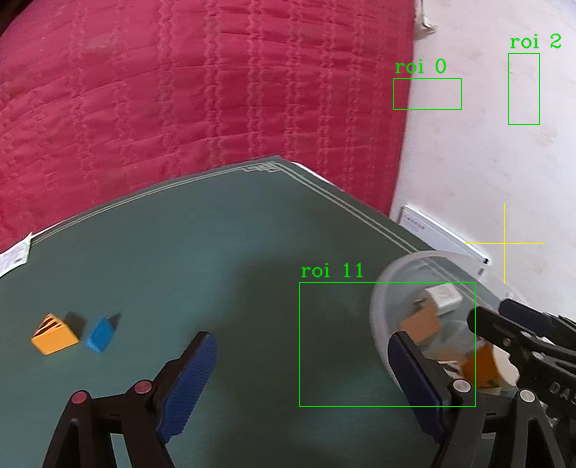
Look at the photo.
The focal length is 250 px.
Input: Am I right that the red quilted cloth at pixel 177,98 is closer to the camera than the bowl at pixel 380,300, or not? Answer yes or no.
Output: No.
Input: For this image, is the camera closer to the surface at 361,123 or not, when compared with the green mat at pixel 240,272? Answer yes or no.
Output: No.
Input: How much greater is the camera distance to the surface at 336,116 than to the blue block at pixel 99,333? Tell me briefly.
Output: Looks like 47.9 centimeters.
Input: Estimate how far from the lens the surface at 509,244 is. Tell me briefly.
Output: Somewhere near 57.4 centimeters.
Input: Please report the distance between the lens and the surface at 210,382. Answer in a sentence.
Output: I'd estimate 18.0 centimeters.
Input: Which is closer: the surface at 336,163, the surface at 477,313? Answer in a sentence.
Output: The surface at 477,313 is in front.
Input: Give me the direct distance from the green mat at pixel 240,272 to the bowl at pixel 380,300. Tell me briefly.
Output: Best guess: 16.0 centimeters.
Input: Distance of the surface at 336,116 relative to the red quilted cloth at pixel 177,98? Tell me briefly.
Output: Roughly 42.7 centimeters in a straight line.
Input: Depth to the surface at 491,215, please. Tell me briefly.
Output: 62.3 centimeters from the camera.
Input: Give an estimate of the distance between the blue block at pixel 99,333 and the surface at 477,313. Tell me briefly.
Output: Roughly 32.4 centimeters in a straight line.
